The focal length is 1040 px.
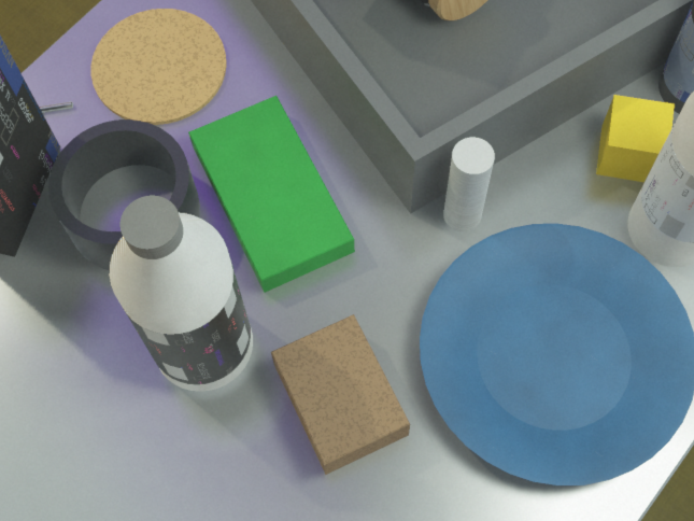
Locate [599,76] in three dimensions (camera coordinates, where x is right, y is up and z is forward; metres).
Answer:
(0.176, 0.127, 0.723)

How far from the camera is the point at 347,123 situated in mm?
749

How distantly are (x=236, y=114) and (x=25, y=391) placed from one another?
23.8cm

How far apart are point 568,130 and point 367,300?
19.6 centimetres

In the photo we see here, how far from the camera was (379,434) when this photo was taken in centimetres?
63.6

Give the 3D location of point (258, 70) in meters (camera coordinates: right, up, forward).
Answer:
(-0.066, 0.142, 0.779)

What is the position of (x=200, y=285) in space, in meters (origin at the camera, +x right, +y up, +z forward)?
(-0.078, -0.014, 0.557)

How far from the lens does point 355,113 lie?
0.718 meters

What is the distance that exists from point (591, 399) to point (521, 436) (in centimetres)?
5.3

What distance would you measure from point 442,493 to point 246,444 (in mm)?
128

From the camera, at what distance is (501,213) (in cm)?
72.7

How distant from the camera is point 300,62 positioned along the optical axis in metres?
0.774

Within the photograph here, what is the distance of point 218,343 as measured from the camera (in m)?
0.616

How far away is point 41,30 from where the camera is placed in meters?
1.710

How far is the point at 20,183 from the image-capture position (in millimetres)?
704

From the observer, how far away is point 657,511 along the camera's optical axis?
137.7 centimetres

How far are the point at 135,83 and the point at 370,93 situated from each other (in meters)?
0.197
